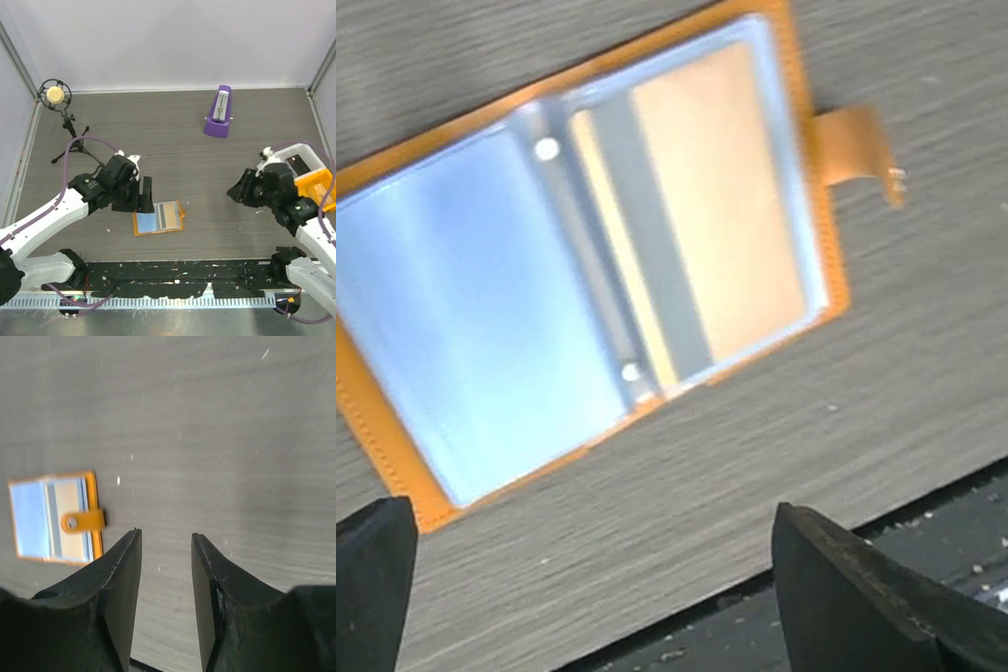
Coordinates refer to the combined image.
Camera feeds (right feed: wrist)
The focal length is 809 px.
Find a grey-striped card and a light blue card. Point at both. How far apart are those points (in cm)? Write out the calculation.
Grey-striped card: at (701, 219), depth ≈ 23.0 cm
Light blue card: at (458, 322), depth ≈ 21.8 cm
Gap across the image ≈ 7.4 cm
Depth gap = 23.0 - 21.8 = 1.2 cm
Distance = sqrt(gap across the image^2 + depth gap^2) = sqrt(7.4^2 + 1.2^2) = 7.5 cm
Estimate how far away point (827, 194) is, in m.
0.252
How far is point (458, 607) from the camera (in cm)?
26.6
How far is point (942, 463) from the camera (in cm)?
32.3
